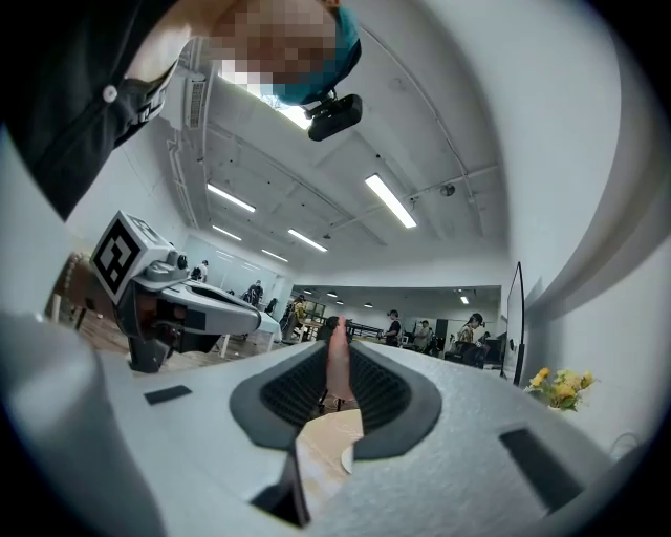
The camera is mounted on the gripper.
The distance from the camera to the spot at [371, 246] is 470 centimeters.
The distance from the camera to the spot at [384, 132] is 157 centimeters.
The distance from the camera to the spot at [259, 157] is 268 centimeters.
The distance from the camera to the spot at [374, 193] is 280 centimeters.
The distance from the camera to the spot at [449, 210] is 234 centimeters.
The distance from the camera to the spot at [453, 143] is 122 centimeters.
